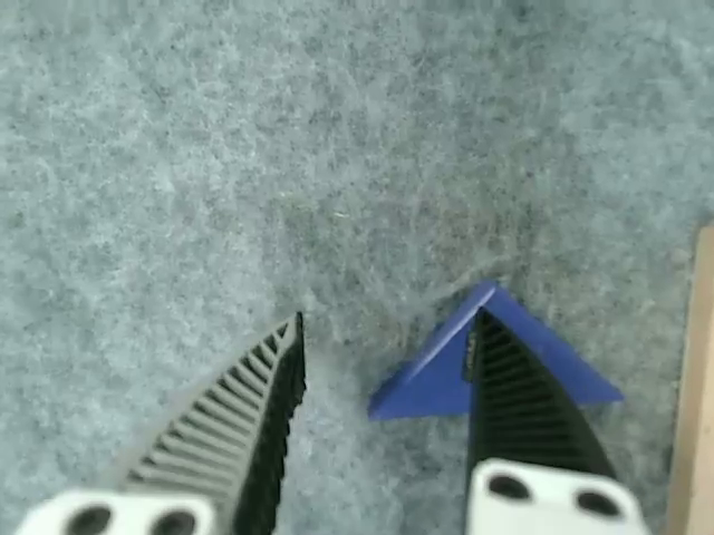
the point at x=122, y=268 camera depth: 14 cm
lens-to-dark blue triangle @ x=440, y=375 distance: 13 cm
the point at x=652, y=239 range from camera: 14 cm
